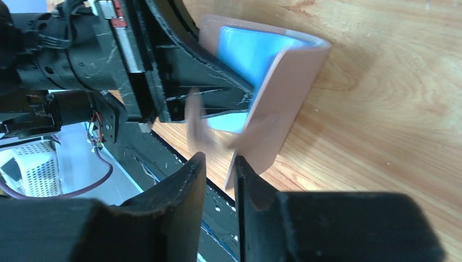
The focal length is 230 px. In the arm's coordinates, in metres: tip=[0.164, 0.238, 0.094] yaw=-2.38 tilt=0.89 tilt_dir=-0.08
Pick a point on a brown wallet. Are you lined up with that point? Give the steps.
Brown wallet: pixel (297, 64)
Spot straight below the gripper: (279, 132)
Error right in the picture ≈ 0.032 m
Error up in the picture ≈ 0.058 m
Picture right, in the arm's axes = (cos(yaw), sin(yaw)) = (cos(-2.38), sin(-2.38)) = (-0.724, -0.690)
Picture up, in the arm's axes = (-sin(yaw), cos(yaw)) = (0.690, -0.724)
Move = error right × picture right + error up × picture up = 0.032 × (-0.724, -0.690) + 0.058 × (0.690, -0.724) = (0.017, -0.064) m
New position = tip + move = (0.164, 0.238) + (0.017, -0.064) = (0.181, 0.174) m
Distance to move = √(0.017² + (-0.064)²) = 0.066 m
Lined up (within 0.02 m)? 0.066 ≥ 0.02, so no
